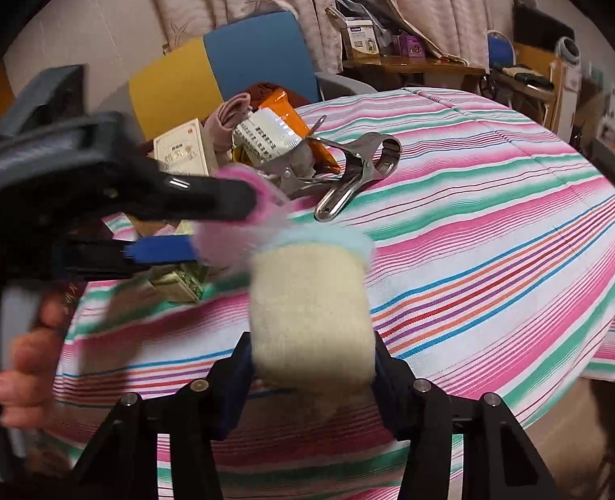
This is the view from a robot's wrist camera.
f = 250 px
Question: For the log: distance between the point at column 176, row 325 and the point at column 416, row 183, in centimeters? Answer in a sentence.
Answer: Between the point at column 176, row 325 and the point at column 416, row 183, the distance is 23.2 centimetres.

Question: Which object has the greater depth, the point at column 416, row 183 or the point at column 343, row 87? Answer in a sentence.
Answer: Measured from the camera, the farther of the point at column 416, row 183 and the point at column 343, row 87 is the point at column 343, row 87.

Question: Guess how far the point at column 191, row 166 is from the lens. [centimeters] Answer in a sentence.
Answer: Relative to the camera, the point at column 191, row 166 sits at a depth of 19.8 centimetres.

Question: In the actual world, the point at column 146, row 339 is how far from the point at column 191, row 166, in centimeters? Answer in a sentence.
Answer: From the point at column 146, row 339 to the point at column 191, row 166 it is 15.1 centimetres.

